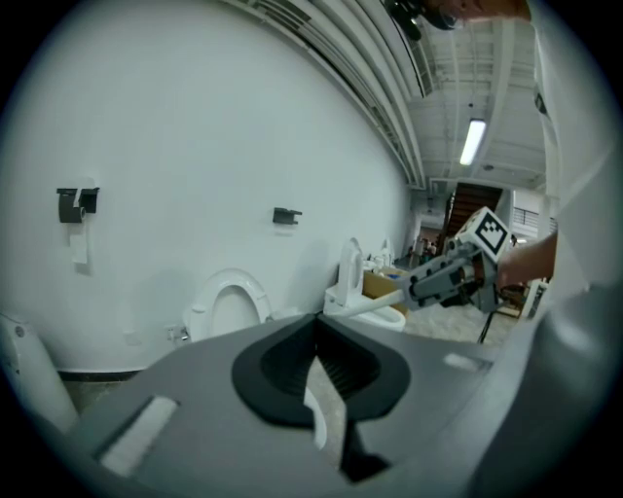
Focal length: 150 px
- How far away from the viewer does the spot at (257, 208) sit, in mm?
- 870 millimetres.
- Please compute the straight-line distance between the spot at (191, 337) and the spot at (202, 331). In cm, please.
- 5 centimetres.
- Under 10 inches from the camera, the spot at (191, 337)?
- No.
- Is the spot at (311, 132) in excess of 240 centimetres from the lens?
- No.
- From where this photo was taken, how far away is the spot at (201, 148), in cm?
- 57 centimetres.
